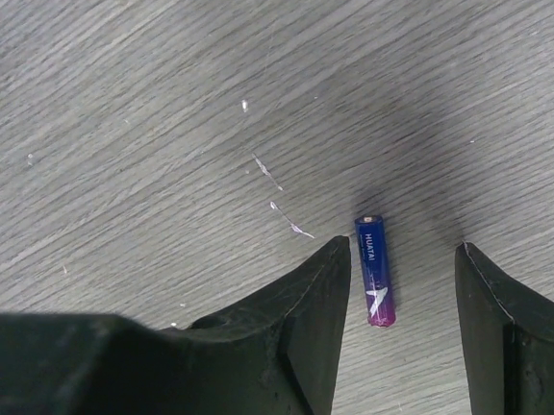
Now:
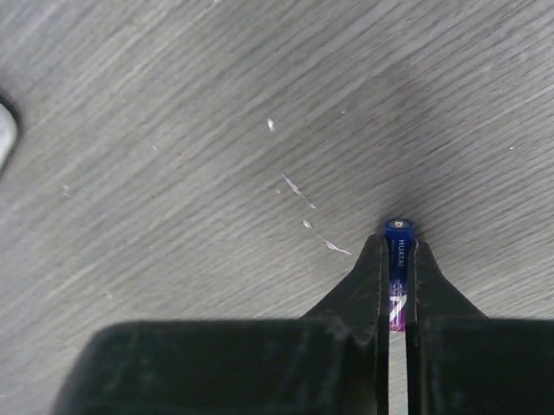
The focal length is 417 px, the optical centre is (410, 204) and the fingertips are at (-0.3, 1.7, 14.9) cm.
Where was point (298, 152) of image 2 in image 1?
[270, 133]
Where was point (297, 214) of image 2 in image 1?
[265, 195]
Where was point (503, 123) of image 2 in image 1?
[465, 117]
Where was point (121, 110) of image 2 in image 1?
[96, 82]
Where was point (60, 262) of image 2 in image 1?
[15, 233]
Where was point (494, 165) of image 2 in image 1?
[455, 157]
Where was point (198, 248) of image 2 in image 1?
[162, 225]
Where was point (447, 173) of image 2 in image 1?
[411, 162]
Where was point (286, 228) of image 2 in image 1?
[252, 208]
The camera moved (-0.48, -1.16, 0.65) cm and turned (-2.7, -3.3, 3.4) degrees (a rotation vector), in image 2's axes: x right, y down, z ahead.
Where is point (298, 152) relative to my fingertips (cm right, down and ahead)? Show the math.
In image 1: (270, 133)
Lens distortion: small
Corrected for the turn = (270, 133) rotated by (2.7, 3.3, -3.4) degrees = (291, 122)
Shift in y = 122 − 152 = -30 px
Pixels from centre = 122 − 204 = -82 px
Depth = (focal length × move down − pixels from centre × move ahead) ÷ shift = (417 × (-1.16) − (-82) × 0.65) ÷ (-30) = (-483.72 − (-53.3)) ÷ (-30) = -430.42 ÷ (-30) = 14.3 cm
Right of the camera = (x − centre x) × depth ÷ focal length = (298 − 410) × 14.3 ÷ 417 = -3.8 cm
Down from the camera = (y − centre y) × depth ÷ focal length = (152 − 204) × 14.3 ÷ 417 = -1.8 cm
From the fingertips = (right, down, depth) − fingertips = (-3.8, -1.8, 14.3) − (-0.3, 1.7, 14.9) = (-3.5, -3.5, -0.6) cm
Would closing now pinch that exact spot? no
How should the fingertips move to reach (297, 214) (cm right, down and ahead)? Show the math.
In image 1: (265, 195)
Lens distortion: small
Corrected for the turn = (265, 195) rotated by (2.7, 3.3, -3.4) degrees = (290, 183)
Shift in y = 183 − 214 = -31 px
Pixels from centre = 183 − 204 = -21 px
Depth = (focal length × move down − pixels from centre × move ahead) ÷ shift = (417 × (-1.16) − (-21) × 0.65) ÷ (-31) = (-483.72 − (-13.65)) ÷ (-31) = -470.07 ÷ (-31) = 15.2 cm
Right of the camera = (x − centre x) × depth ÷ focal length = (297 − 410) × 15.2 ÷ 417 = -4.1 cm
Down from the camera = (y − centre y) × depth ÷ focal length = (214 − 204) × 15.2 ÷ 417 = 0.4 cm
From the fingertips = (right, down, depth) − fingertips = (-4.1, 0.4, 15.2) − (-0.3, 1.7, 14.9) = (-3.8, -1.3, 0.3) cm
Would closing now pinch that exact spot? maybe
